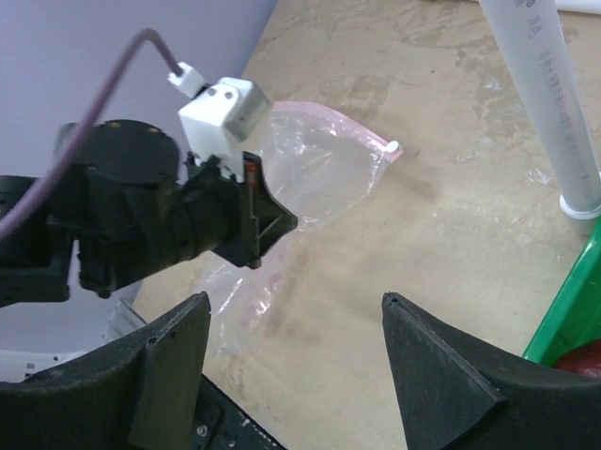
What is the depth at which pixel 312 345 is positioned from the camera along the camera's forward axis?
0.477 m

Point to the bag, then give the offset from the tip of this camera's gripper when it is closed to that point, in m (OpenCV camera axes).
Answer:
(318, 169), offset (0.028, -0.108, 0.435)

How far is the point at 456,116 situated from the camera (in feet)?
1.532

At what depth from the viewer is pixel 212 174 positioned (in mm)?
325

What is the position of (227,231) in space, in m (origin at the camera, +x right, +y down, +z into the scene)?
(-0.060, 0.005, 0.337)

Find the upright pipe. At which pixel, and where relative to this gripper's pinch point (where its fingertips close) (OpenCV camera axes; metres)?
(544, 94), offset (0.123, -0.093, 0.053)

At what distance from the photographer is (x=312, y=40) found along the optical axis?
719 mm

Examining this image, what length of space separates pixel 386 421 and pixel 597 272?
227 mm

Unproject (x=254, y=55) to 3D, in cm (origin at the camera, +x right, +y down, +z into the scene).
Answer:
(-9.5, -34.7, 83.8)

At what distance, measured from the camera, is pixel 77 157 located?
221 mm

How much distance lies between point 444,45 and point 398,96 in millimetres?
83

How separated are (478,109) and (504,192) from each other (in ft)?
0.364

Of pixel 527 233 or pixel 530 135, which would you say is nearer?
pixel 527 233

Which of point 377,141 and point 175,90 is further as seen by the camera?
point 175,90

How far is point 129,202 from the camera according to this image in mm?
235

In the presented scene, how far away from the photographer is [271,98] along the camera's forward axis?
28.78 inches

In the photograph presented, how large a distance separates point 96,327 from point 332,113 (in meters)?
0.597

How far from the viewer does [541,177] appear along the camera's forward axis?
0.380m

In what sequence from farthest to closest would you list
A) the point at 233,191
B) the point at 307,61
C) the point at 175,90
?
the point at 175,90 → the point at 307,61 → the point at 233,191
